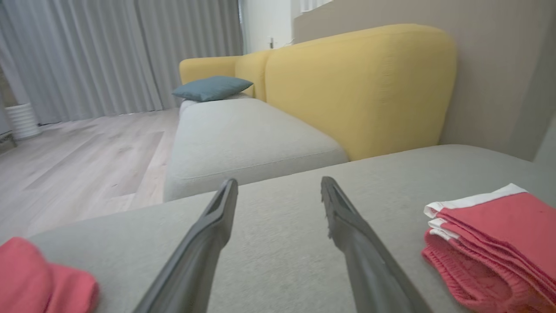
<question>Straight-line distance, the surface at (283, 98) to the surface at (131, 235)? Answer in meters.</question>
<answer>Just about 1.090 meters.</answer>
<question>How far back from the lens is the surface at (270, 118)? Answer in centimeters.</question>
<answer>Approximately 94.8 centimeters.</answer>
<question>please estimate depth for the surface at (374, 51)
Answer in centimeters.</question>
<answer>Close to 58.7 centimeters.</answer>
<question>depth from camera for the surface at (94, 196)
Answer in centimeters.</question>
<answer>It's about 110.4 centimeters away.</answer>
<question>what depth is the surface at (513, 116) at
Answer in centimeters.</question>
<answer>It's about 54.4 centimeters away.</answer>
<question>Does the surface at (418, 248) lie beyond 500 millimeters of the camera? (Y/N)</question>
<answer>N</answer>
